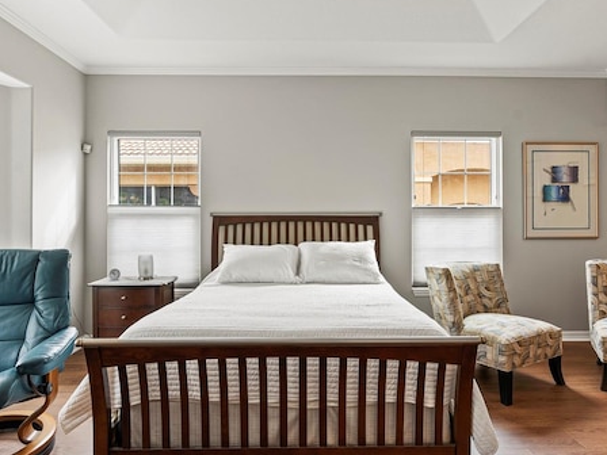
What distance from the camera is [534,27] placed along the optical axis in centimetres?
341

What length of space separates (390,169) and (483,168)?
0.97m

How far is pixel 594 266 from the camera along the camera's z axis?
12.1 ft

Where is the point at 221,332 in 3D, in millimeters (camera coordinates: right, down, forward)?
(-376, 484, 2104)

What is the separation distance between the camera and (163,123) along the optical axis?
442cm

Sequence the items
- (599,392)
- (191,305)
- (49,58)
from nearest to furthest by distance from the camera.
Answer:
(191,305) → (599,392) → (49,58)

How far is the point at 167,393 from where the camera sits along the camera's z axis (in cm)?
202

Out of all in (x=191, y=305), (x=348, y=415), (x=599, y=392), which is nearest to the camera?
(x=348, y=415)

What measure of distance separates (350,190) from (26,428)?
122 inches

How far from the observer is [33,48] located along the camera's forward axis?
142 inches

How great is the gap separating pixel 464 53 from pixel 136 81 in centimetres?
306

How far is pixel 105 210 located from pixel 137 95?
116 cm

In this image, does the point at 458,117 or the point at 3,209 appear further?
the point at 458,117

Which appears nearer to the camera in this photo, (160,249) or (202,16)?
(202,16)

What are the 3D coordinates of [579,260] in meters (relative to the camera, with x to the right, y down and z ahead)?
(2.73, 0.33, 4.42)

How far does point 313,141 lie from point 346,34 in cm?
107

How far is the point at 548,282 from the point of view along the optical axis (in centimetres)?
442

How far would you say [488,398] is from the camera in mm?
3123

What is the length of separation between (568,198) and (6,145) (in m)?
5.00

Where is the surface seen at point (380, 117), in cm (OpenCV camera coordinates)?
(75, -108, 440)

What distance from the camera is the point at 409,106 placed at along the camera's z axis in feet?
14.5

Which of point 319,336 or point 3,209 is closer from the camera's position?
point 319,336

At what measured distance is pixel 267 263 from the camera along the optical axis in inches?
147
